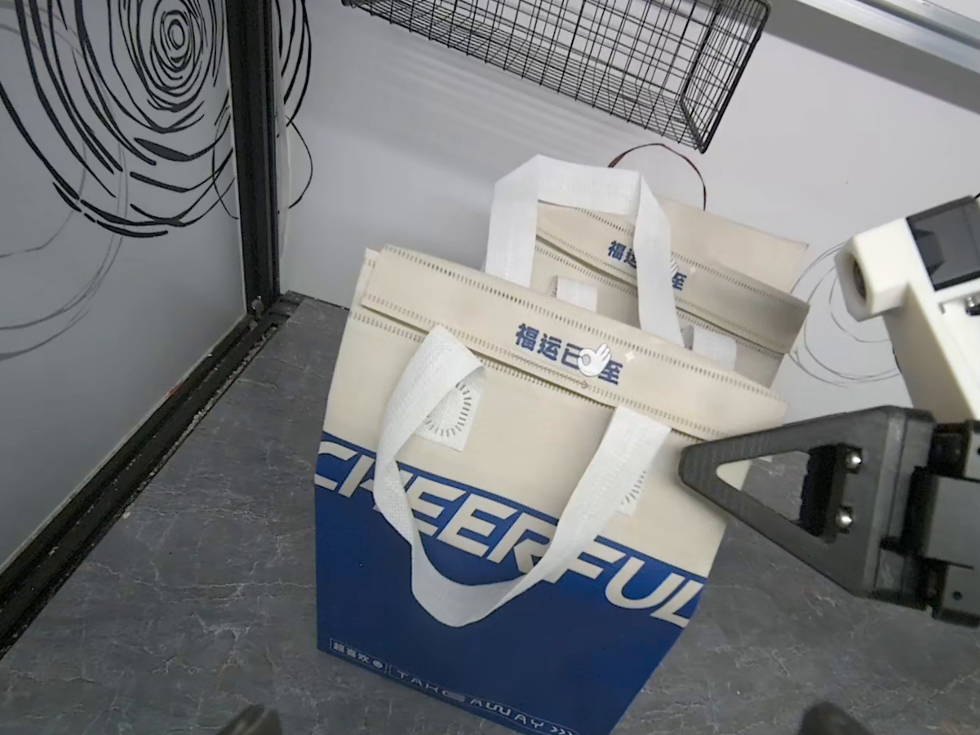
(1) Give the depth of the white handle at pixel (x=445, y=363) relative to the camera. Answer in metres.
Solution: about 0.24 metres
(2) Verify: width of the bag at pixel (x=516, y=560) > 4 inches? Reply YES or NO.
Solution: YES
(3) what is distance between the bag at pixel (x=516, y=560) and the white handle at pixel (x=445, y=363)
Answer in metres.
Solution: about 0.10 metres
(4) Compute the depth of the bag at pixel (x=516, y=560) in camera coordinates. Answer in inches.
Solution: about 10 inches
